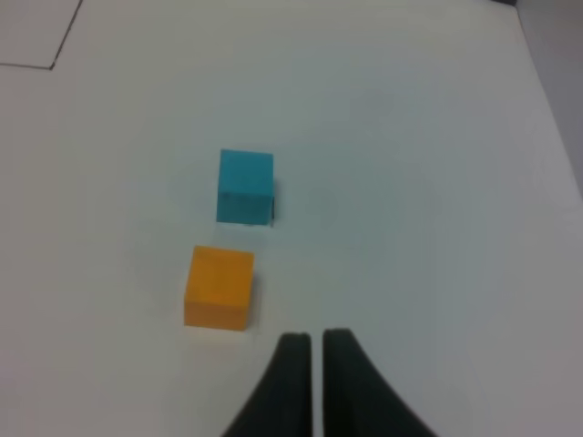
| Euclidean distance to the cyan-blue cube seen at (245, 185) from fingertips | 0.284 metres |
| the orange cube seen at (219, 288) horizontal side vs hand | left |
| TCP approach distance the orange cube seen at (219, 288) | 0.207 metres |
